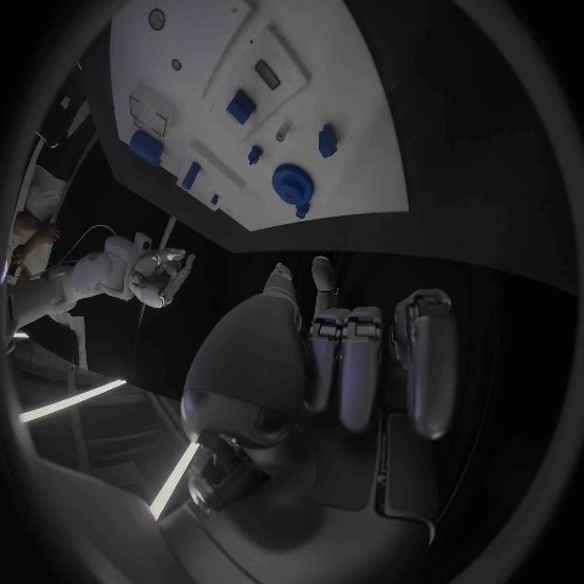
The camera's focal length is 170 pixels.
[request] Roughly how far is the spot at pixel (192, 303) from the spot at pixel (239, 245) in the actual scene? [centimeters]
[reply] 65.8 centimeters.
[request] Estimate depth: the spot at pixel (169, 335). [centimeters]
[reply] 93.7 centimeters.
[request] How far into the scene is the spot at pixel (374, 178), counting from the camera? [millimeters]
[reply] 166 millimeters.
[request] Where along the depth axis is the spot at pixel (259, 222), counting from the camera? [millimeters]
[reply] 365 millimeters.
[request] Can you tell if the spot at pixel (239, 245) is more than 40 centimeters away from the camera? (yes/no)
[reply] Yes.
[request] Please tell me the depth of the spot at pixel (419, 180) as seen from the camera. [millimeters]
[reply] 141 millimeters.
